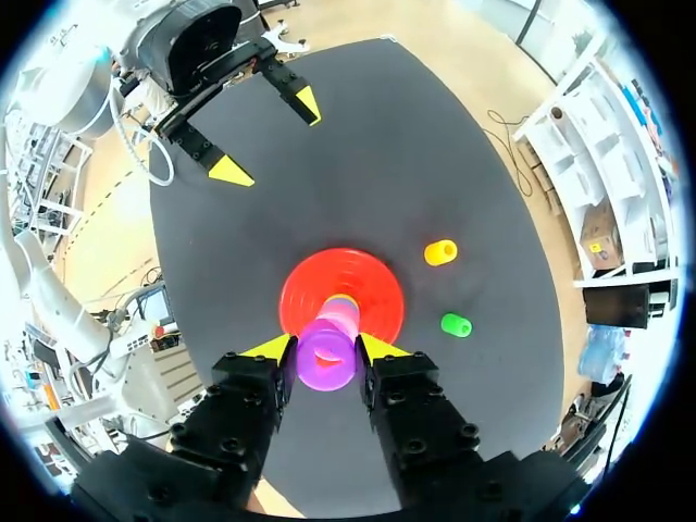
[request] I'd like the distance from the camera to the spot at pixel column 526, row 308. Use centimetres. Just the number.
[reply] 28.6
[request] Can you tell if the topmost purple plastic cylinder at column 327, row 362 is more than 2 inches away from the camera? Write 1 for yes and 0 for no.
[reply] 1
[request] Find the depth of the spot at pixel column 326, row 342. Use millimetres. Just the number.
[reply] 95
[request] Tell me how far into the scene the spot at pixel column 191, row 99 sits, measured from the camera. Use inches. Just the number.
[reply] 5.2
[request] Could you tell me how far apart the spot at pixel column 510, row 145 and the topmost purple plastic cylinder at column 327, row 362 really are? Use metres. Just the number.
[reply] 1.663
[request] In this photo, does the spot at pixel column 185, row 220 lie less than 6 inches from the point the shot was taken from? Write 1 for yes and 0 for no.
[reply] 0
